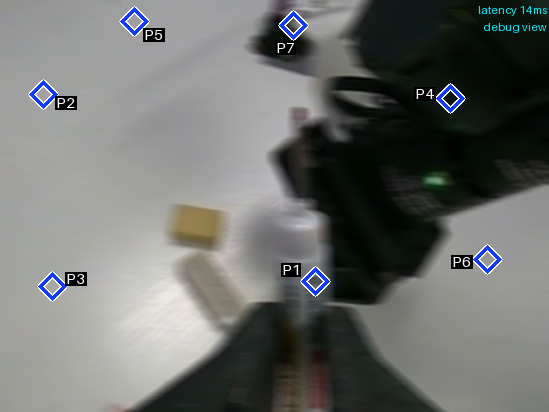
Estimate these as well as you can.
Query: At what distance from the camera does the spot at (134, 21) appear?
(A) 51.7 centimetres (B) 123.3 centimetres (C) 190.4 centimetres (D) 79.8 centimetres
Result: (A)
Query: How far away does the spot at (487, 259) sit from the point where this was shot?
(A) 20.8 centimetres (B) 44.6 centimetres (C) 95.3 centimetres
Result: (B)
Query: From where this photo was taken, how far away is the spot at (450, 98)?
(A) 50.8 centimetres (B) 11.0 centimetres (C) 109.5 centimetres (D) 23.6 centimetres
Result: (D)
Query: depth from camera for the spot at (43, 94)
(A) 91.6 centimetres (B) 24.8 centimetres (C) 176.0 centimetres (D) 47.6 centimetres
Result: (D)
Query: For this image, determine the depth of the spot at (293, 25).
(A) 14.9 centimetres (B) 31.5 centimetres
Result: (B)
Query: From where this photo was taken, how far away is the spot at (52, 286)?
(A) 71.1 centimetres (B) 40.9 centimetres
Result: (B)
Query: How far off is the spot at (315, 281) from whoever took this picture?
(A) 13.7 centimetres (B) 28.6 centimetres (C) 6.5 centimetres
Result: (A)
